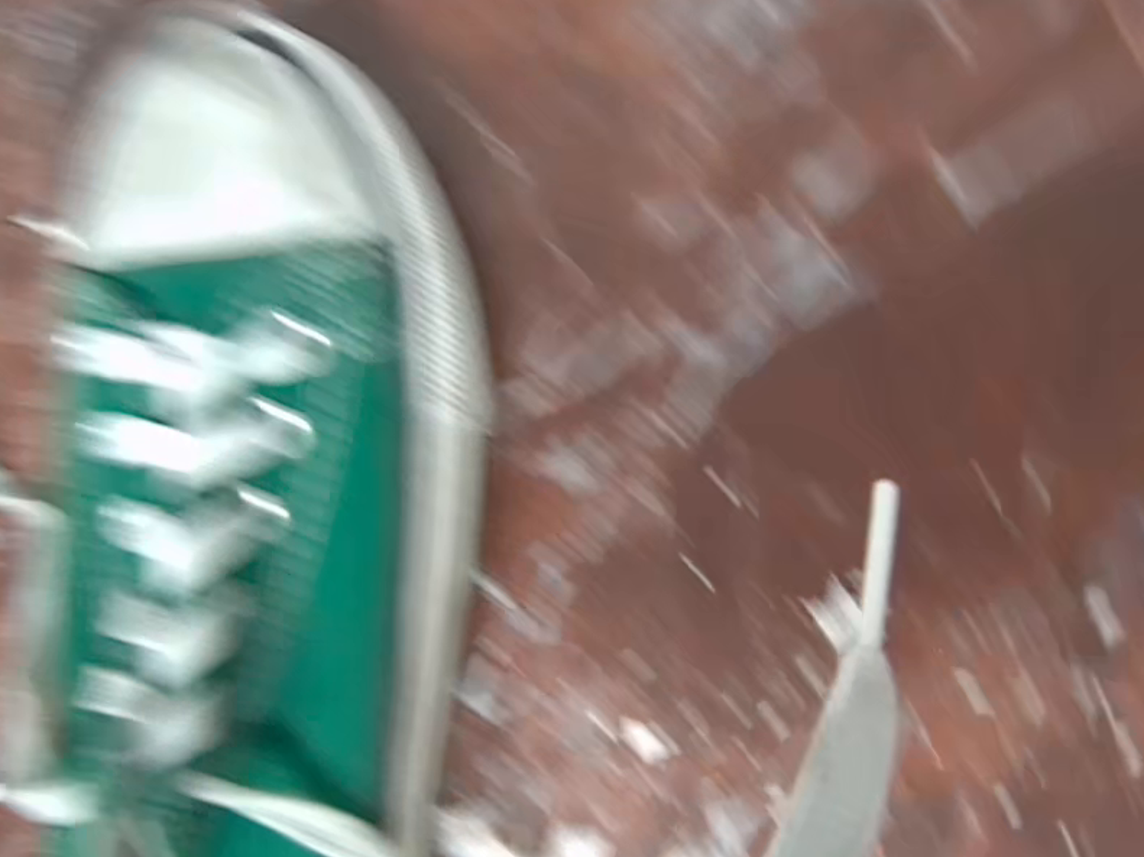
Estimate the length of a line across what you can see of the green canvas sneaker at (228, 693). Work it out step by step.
Actual size ≈ 7.8 cm
Edges: (41, 680), (446, 710)
Size in pixels = √((446 - 41)² + (710 - 680)²) = 406 px
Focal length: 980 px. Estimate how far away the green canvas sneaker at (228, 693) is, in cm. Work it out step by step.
Depth = focal length × actual size / size in pixels = 980 × 7.8 / 406 = 18.8 cm
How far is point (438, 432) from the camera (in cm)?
21.0
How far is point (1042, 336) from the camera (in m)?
0.209
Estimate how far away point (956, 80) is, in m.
0.219
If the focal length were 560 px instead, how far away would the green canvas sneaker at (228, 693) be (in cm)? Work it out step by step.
Depth = focal length × actual size / size in pixels = 560 × 7.8 / 406 = 10.8 cm
